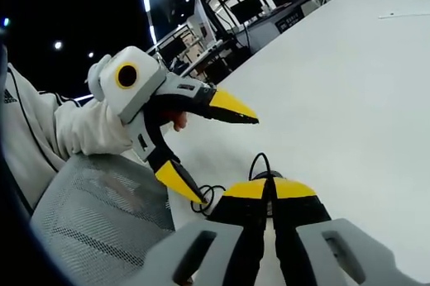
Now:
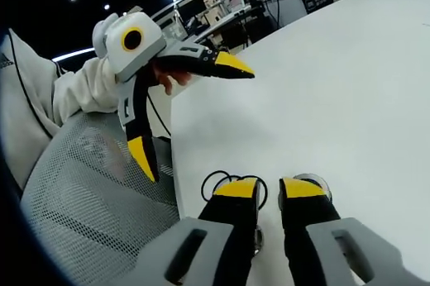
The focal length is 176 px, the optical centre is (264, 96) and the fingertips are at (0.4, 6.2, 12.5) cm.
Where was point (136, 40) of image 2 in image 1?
[131, 75]
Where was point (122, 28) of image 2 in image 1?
[115, 66]
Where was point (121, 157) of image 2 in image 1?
[126, 192]
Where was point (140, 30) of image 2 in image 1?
[133, 65]
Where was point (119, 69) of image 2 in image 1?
[120, 110]
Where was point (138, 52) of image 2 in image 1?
[136, 89]
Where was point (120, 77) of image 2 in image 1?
[123, 118]
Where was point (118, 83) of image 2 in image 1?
[124, 125]
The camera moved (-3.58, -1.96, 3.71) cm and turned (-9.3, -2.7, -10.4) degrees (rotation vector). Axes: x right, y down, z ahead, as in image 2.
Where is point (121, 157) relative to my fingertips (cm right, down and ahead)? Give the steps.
Match in image 1: (126, 192)
Lens distortion: too large to triangulate
Depth ≈ 19.8 cm
Right of the camera ≈ -22.8 cm
Down from the camera ≈ 9.7 cm
From the fingertips = (right, down, depth) - fingertips = (-22.8, 9.7, 19.8) - (0.4, 6.2, 12.5) = (-23.2, 3.5, 7.3) cm
If I closed now, would that point be between the fingertips? no
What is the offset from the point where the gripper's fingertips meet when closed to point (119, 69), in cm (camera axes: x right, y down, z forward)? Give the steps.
Match in image 1: (120, 110)
Lens distortion: too large to triangulate
Depth ≈ 15.2 cm
Right of the camera ≈ -16.9 cm
Down from the camera ≈ -3.1 cm
From the fingertips = (right, down, depth) - fingertips = (-16.9, -3.1, 15.2) - (0.4, 6.2, 12.5) = (-17.3, -9.3, 2.7) cm
If I closed now, would that point be between the fingertips? no
